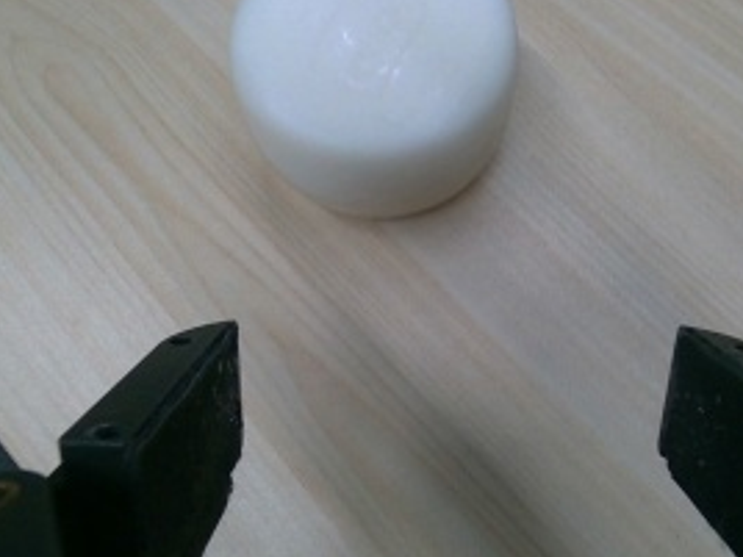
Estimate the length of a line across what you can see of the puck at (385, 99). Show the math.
Actual size: about 5.8 cm
Opposite edges: (239, 99), (511, 99)
Size in pixels = 511 - 239 = 272 px
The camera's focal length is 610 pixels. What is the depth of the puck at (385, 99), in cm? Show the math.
Distance = focal length * actual size / size in pixels = 610 * 5.8 / 272 = 13.0 cm
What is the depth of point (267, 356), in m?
0.150
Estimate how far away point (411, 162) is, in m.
0.124
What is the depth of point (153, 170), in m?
0.161
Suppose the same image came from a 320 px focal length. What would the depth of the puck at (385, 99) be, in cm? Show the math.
Distance = focal length * actual size / size in pixels = 320 * 5.8 / 272 = 6.8 cm
